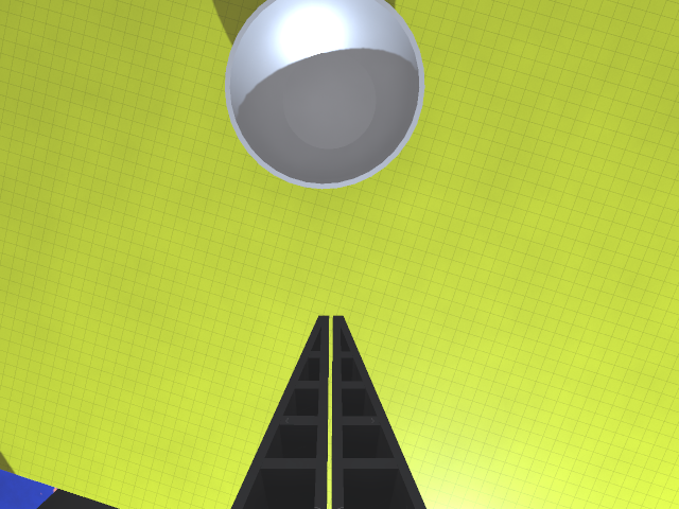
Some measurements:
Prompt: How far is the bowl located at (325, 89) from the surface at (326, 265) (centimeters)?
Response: ~11.6 cm

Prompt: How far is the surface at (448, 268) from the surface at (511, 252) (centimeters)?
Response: ~4.3 cm

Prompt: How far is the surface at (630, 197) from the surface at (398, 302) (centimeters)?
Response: ~16.4 cm

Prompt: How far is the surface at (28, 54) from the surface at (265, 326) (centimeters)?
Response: ~24.6 cm

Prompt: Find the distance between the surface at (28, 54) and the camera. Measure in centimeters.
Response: ~30.3 cm

